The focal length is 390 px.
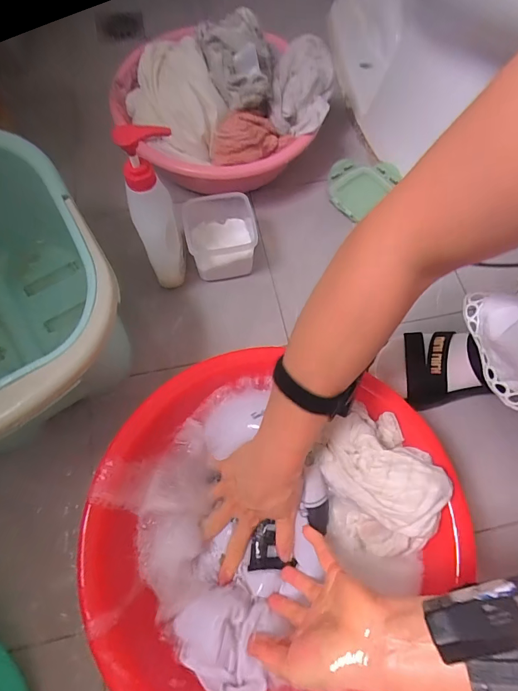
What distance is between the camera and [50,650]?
441 millimetres

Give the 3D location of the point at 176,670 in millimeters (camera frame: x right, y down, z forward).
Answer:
(-80, 315, 382)

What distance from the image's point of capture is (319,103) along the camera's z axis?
0.589 meters

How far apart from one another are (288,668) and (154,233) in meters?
0.470

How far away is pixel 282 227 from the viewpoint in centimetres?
65.7

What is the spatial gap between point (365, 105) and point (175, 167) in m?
0.482

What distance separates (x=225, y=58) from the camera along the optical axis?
53.3 centimetres

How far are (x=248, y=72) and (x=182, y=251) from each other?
25.3 cm

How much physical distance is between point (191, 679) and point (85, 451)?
0.289 metres

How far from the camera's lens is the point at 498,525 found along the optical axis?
1.657ft

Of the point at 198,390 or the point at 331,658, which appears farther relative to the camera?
the point at 198,390

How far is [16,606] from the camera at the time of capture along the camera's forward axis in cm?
46.0

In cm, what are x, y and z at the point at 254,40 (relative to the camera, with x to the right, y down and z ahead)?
(-0.6, -40.2, 51.8)

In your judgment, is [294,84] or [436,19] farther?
[294,84]

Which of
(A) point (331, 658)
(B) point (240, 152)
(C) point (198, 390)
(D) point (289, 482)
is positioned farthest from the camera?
(B) point (240, 152)

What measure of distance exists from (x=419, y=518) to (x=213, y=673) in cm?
25.1

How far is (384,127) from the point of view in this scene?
87.0cm

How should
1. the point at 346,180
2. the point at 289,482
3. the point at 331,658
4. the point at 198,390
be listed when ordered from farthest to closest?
the point at 346,180 > the point at 198,390 > the point at 289,482 > the point at 331,658

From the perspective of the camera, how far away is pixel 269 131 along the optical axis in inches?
22.91

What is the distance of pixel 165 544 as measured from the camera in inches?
17.09

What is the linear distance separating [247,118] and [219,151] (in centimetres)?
5.9

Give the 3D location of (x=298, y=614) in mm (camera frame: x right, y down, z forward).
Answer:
(40, 267, 390)

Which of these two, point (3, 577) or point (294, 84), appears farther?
point (294, 84)
